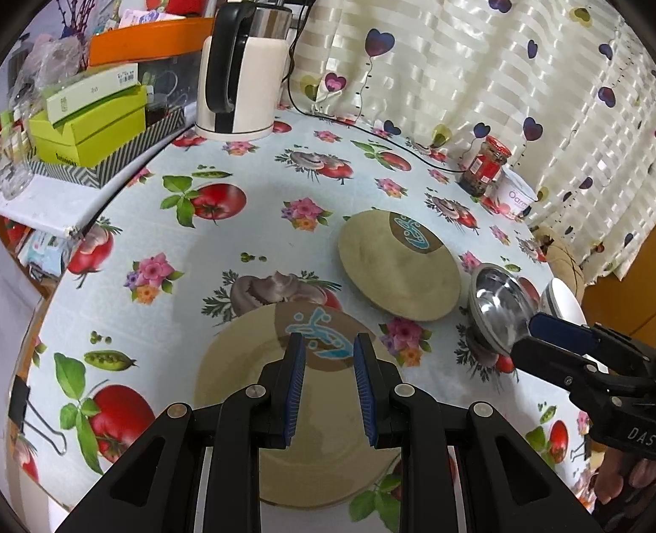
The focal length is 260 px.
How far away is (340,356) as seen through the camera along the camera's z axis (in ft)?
0.611

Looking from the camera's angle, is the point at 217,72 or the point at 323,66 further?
the point at 323,66

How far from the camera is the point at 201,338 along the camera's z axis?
0.600 ft

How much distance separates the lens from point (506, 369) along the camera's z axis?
0.238 meters

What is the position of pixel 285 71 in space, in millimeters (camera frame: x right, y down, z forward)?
(-89, -412, 432)

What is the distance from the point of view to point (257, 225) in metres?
0.269

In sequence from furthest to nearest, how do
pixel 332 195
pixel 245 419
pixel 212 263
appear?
1. pixel 332 195
2. pixel 212 263
3. pixel 245 419

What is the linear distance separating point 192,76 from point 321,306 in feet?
1.895

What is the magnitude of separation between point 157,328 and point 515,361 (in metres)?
0.249

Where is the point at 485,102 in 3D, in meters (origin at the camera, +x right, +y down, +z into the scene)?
(0.354, -0.374, 0.424)

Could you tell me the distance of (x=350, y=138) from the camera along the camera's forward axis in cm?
48.3

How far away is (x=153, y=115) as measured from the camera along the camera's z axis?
32.4 centimetres

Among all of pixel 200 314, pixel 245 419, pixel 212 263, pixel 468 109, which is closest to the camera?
pixel 245 419

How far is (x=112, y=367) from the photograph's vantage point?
142 mm

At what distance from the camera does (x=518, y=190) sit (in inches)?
17.30

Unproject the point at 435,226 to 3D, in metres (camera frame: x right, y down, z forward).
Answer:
(0.160, -0.060, 0.362)

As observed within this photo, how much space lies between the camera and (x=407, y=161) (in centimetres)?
49.0

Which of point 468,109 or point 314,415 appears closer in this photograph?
point 314,415

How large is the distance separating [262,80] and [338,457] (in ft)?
1.505

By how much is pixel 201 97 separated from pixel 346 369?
42.9 centimetres

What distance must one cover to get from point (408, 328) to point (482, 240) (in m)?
0.255

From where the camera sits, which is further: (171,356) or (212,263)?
(212,263)

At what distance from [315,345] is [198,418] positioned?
123mm
